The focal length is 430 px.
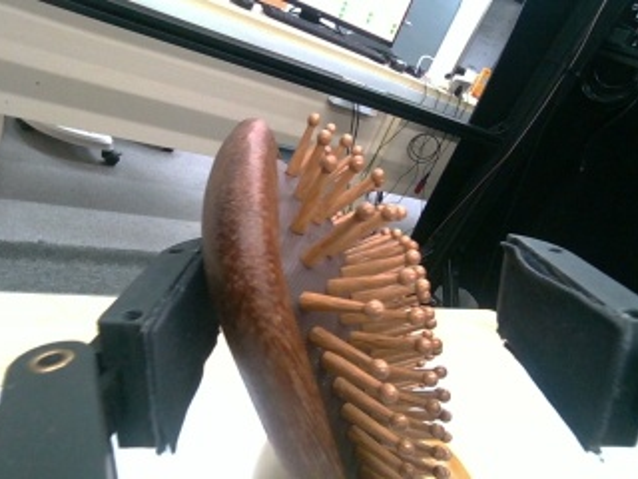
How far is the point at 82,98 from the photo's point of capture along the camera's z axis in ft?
3.640

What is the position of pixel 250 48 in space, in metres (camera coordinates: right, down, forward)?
(-0.140, -0.388, 0.879)

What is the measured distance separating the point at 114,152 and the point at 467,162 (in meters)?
1.293

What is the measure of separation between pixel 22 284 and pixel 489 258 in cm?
134.2

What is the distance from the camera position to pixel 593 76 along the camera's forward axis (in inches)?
46.71

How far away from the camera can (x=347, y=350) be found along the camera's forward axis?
65mm

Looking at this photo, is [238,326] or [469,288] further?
[469,288]

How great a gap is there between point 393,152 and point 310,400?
1.531m

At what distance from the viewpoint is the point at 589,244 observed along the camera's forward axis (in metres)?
1.247

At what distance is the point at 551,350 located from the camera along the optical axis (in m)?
0.084

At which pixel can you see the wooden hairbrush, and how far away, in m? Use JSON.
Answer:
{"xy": [292, 330], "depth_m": 0.055}

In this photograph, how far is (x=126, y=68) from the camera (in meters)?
1.097

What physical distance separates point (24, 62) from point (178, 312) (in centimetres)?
124.0

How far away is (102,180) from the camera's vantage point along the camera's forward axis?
61.31 inches

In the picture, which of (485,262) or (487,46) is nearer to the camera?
(485,262)

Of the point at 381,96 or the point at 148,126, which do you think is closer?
the point at 381,96

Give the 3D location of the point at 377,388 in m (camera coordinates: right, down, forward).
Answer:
(0.009, 0.022, 0.065)

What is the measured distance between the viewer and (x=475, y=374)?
1.337 feet
